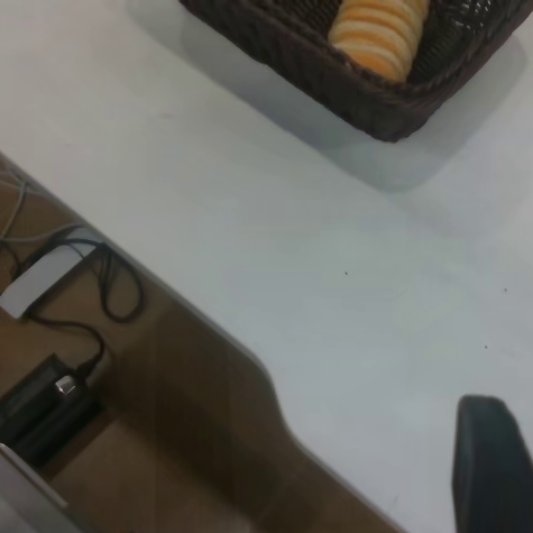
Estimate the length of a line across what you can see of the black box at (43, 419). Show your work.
Actual size: about 12.9 cm
Opposite edges: (13, 387), (65, 442)
Size in pixels = sqrt((65 - 13)^2 + (442 - 387)^2) = 76 px
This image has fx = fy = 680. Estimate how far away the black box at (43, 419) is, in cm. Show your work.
Depth = focal length * actual size / size in pixels = 680 * 12.9 / 76 = 115.4 cm
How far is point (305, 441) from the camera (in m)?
0.411
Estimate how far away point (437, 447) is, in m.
0.414
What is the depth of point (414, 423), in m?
0.420
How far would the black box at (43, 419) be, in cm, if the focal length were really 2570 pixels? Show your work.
Depth = focal length * actual size / size in pixels = 2570 * 12.9 / 76 = 436.2 cm
